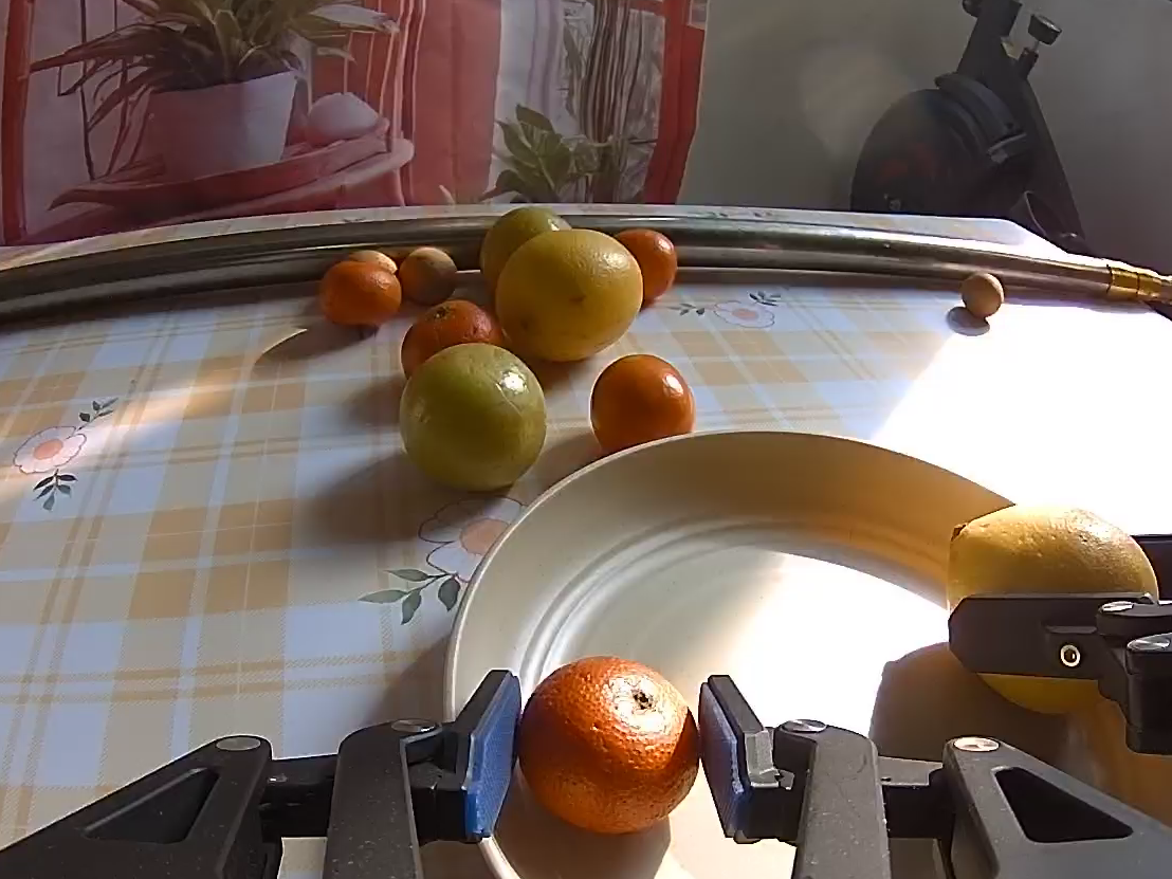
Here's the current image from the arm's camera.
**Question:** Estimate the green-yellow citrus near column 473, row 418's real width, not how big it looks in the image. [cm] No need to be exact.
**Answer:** 5 centimetres

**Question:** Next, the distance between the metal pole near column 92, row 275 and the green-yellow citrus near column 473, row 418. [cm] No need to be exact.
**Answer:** 25 centimetres

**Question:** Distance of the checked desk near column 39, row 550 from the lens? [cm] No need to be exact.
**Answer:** 21 centimetres

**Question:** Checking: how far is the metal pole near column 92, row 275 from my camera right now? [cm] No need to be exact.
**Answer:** 32 centimetres

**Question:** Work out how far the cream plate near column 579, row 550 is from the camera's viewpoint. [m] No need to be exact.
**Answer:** 0.21 metres

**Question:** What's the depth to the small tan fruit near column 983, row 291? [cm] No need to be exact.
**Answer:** 41 centimetres

